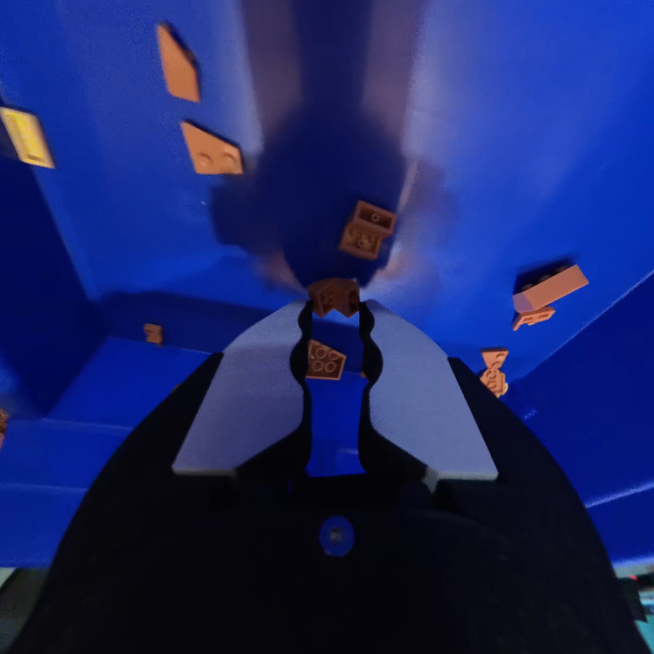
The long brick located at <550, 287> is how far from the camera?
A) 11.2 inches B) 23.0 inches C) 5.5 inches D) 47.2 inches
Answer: C
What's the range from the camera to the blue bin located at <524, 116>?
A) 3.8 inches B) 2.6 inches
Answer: A
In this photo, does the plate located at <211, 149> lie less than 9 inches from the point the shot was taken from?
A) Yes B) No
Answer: A
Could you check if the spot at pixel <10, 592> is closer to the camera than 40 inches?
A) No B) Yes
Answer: B
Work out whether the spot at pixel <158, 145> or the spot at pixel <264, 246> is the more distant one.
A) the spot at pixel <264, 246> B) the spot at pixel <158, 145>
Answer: A
